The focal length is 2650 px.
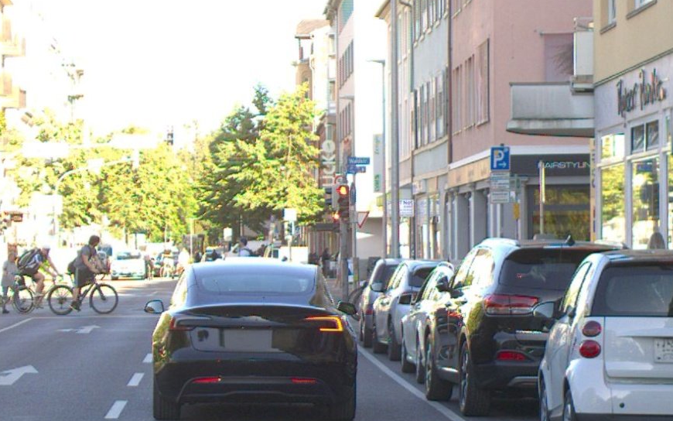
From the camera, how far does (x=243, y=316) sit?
2299 centimetres

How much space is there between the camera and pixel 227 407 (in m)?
25.6

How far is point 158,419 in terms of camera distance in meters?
23.8

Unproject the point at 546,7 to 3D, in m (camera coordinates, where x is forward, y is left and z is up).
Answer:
(67.30, -5.30, 5.08)

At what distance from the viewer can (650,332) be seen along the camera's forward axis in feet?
61.8

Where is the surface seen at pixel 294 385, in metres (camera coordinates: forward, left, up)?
(22.87, 0.36, -1.50)

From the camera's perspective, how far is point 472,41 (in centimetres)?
7946

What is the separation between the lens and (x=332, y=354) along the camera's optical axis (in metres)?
22.9

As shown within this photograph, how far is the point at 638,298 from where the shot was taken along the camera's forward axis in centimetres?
1903

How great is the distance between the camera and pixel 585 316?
20470 mm

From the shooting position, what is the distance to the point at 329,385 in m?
22.8

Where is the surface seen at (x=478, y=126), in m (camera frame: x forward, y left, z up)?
(78.92, -4.21, 2.47)
